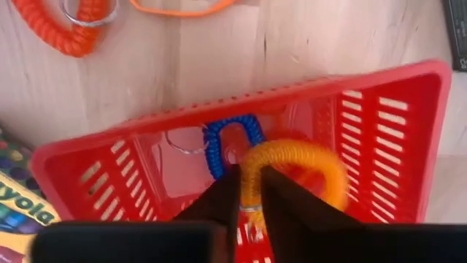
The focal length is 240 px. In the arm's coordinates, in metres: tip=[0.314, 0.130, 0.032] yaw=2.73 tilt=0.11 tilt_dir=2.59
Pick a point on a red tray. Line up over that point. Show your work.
Red tray: pixel (379, 109)
Spot straight below the gripper: (243, 141)
Offset right in the image ≈ 0.063 m
Offset up in the image ≈ 0.025 m
Image right, in the arm's axes = (cos(yaw), sin(yaw)) = (cos(2.73), sin(2.73)) = (-0.916, 0.400)
Image up, in the arm's axes = (-sin(yaw), cos(yaw)) = (-0.400, -0.916)
Move = offset right × image right + offset up × image up = 0.063 × (-0.916, 0.400) + 0.025 × (-0.400, -0.916) = (-0.068, 0.002) m
Goal = tip + move = (0.314, 0.130) + (-0.068, 0.002) = (0.246, 0.132) m
Distance to move = √((-0.068)² + 0.002²) = 0.068 m
Lined up already (within 0.02 m)? 0.068 ≥ 0.02, so no
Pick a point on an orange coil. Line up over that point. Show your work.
Orange coil: pixel (66, 21)
Spot straight below the gripper: (243, 141)
Offset right in the image ≈ -0.087 m
Offset up in the image ≈ 0.065 m
Image right, in the arm's axes = (cos(yaw), sin(yaw)) = (cos(2.73), sin(2.73)) = (-0.916, 0.400)
Image up, in the arm's axes = (-sin(yaw), cos(yaw)) = (-0.400, -0.916)
Move = offset right × image right + offset up × image up = -0.087 × (-0.916, 0.400) + 0.065 × (-0.400, -0.916) = (0.054, -0.094) m
Goal = tip + move = (0.314, 0.130) + (0.054, -0.094) = (0.368, 0.036) m
Distance to move = √(0.054² + (-0.094)²) = 0.108 m
Lined up already (within 0.02 m)? 0.108 ≥ 0.02, so no
